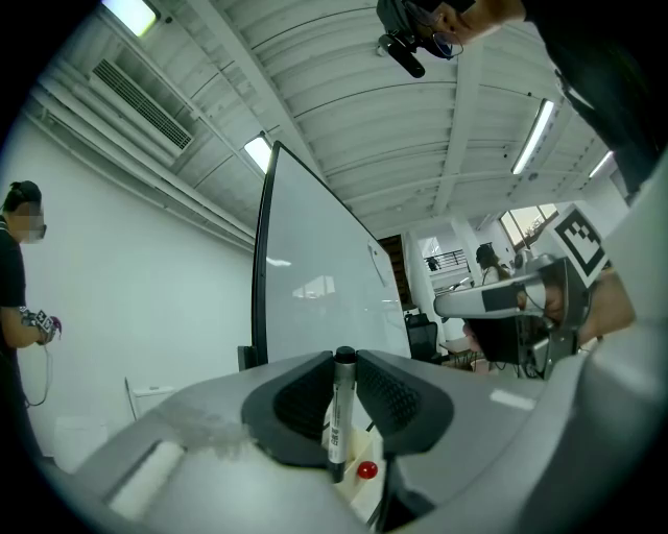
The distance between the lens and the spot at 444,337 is 2.01 meters.
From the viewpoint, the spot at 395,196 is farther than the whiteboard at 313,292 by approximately 1.73 meters.
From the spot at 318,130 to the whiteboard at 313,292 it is 1.61 meters.
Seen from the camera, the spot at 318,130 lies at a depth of 1.21 meters.
